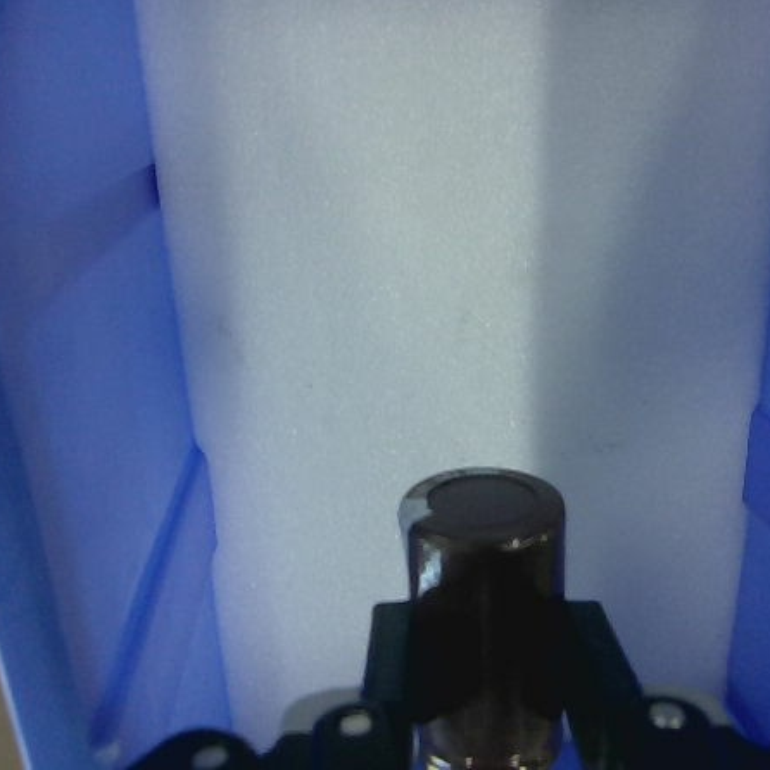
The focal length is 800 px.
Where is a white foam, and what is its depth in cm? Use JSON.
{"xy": [470, 175], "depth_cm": 24.0}
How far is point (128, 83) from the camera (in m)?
0.207
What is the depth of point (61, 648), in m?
0.149
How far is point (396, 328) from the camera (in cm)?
25.3
